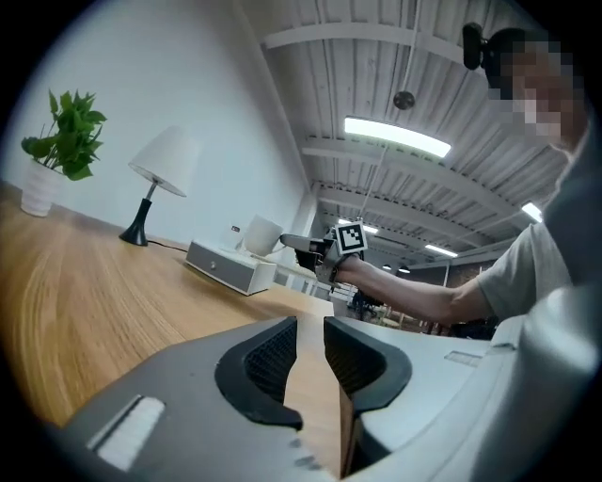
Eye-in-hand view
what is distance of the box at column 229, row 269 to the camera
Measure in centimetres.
32.7
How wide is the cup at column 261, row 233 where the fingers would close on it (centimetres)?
7.5
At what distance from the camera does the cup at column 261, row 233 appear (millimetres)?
307
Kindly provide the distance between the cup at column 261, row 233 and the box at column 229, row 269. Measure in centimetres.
12.7
